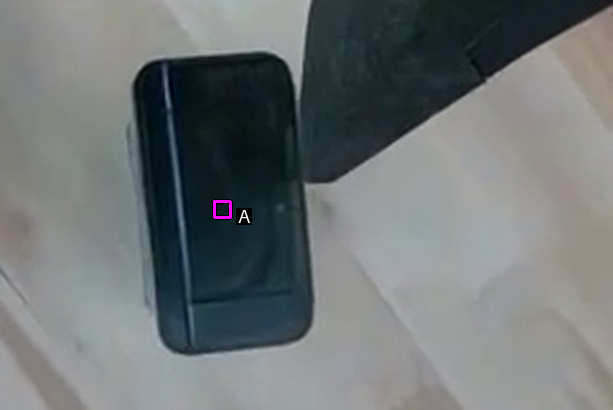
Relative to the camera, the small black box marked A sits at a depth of 158 millimetres.
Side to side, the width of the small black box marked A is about 31 millimetres.
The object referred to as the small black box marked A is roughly 57 millimetres long.
